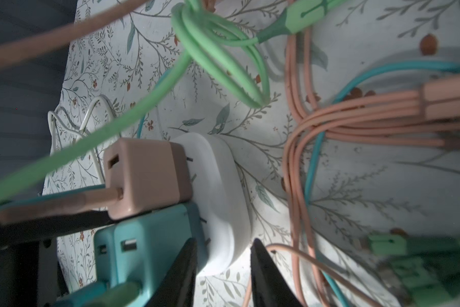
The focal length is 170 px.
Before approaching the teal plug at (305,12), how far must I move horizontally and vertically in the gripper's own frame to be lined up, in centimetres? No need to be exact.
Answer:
right 5 and up 11
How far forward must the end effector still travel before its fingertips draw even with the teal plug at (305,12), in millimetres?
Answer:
60
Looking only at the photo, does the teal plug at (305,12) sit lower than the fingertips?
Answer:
no
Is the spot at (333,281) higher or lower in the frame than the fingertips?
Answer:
lower
